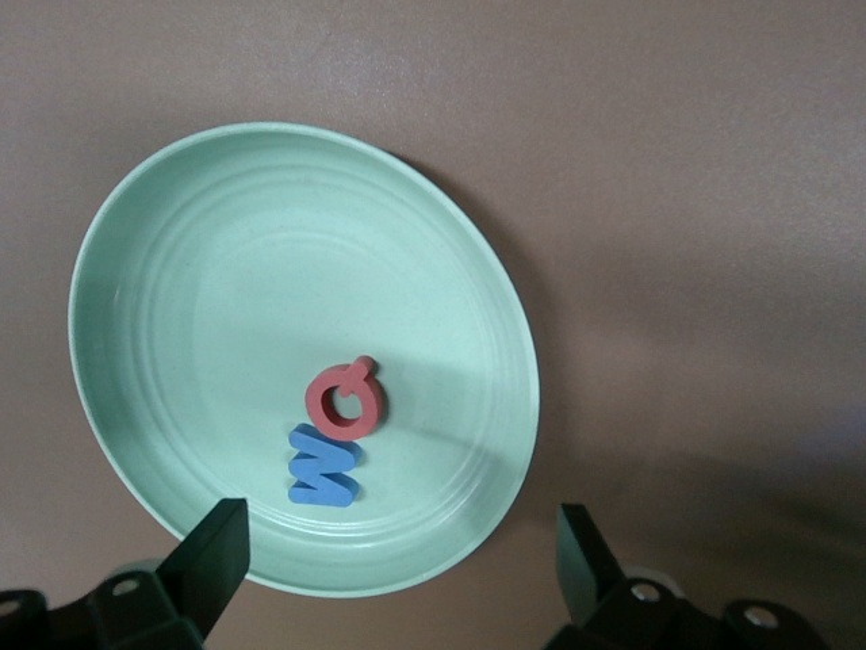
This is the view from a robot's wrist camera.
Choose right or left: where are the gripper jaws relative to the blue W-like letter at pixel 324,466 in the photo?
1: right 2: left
1
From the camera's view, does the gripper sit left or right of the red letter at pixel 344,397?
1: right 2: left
1
